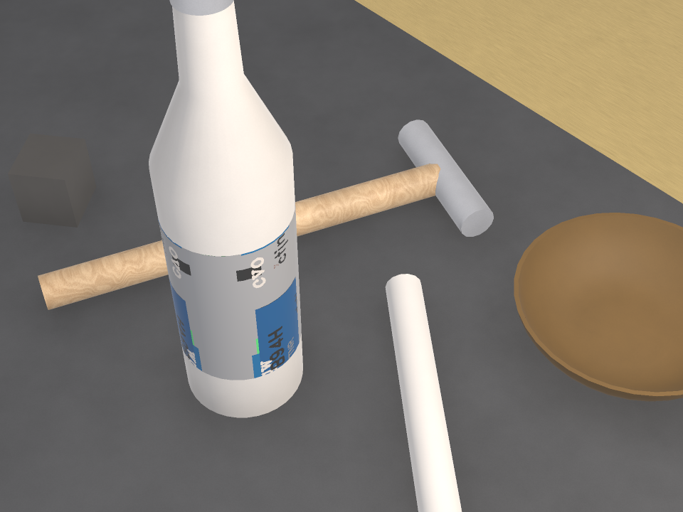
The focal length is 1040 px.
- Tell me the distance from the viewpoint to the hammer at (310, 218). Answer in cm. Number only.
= 75.2
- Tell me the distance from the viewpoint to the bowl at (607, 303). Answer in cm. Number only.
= 71.7
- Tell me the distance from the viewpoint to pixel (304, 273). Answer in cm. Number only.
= 74.3
